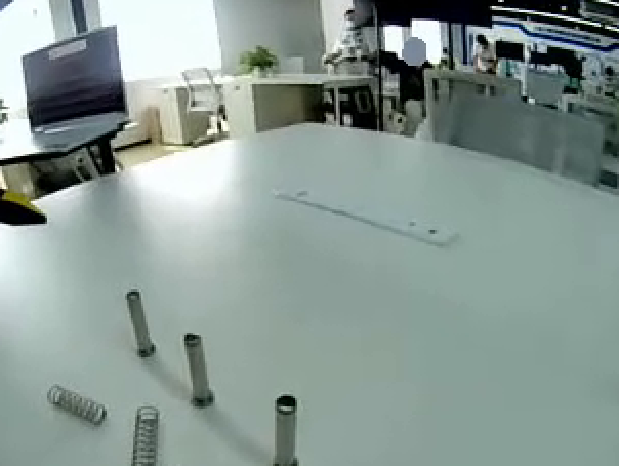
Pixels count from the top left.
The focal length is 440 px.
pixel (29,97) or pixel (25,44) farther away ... pixel (25,44)
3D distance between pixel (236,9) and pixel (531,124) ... 5.013 meters
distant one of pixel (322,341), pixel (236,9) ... pixel (236,9)
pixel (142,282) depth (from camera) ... 0.450 meters
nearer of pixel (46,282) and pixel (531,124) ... pixel (46,282)
